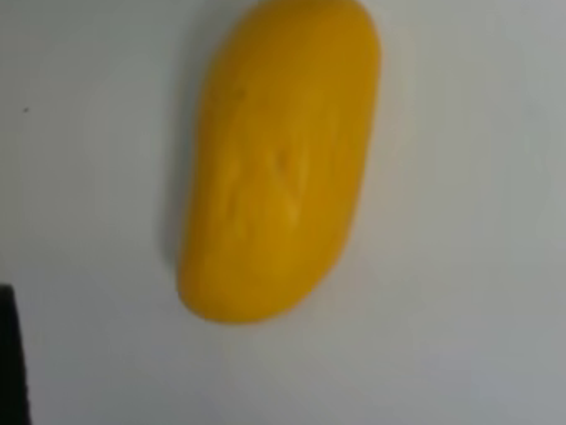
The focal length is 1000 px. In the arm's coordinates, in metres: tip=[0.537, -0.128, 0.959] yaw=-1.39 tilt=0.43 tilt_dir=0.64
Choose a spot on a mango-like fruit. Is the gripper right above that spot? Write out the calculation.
Mango-like fruit: at (288, 92)
Spot straight below the gripper: (501, 203)
Offset right in the image ≈ -0.056 m
Offset up in the image ≈ 0.036 m
Image right, in the arm's axes = (cos(yaw), sin(yaw)) = (cos(-1.39), sin(-1.39)) = (0.180, -0.984)
Image up, in the arm's axes = (-sin(yaw), cos(yaw)) = (0.984, 0.180)
Move = offset right × image right + offset up × image up = -0.056 × (0.180, -0.984) + 0.036 × (0.984, 0.180) = (0.025, 0.062) m
Target = tip + move = (0.537, -0.128) + (0.025, 0.062) = (0.562, -0.066) m
Distance to move = √(0.025² + 0.062²) = 0.067 m
Lined up (within 0.02 m)? 0.067 ≥ 0.02, so no
